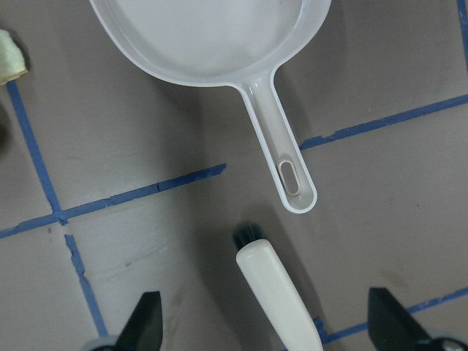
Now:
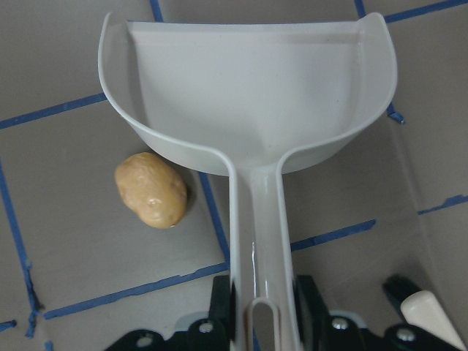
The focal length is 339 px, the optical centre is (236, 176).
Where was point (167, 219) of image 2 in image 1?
out of view
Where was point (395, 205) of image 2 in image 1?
[248, 147]
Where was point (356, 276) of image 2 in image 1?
[204, 223]
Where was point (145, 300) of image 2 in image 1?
out of view
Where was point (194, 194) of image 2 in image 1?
[10, 134]
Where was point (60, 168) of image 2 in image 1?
out of view
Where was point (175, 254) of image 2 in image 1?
out of view
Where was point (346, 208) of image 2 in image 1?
[194, 151]
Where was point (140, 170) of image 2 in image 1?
out of view
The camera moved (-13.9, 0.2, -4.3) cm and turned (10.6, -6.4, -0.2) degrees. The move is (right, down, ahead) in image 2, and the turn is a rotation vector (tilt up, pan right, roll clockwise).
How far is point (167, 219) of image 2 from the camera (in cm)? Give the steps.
Same point in image 1: out of view, so can't triangulate
Depth by eye ≈ 36.1 cm
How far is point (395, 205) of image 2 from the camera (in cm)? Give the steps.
Same point in image 1: (248, 147)
Lens distortion: small
Corrected for the turn = (248, 147) rotated by (-10.6, 6.4, 0.2) degrees = (286, 210)
Parallax in x = 286 - 395 = -109 px
Pixels from centre = 286 - 236 = 50 px
Depth = (focal length · move right - pixels from centre · move ahead) / parallax = (339 · (-13.9) - 50 · (-4.3)) / (-109) = (-4712.1 - (-215)) / (-109) = -4497.1 / (-109) = 41.3 cm
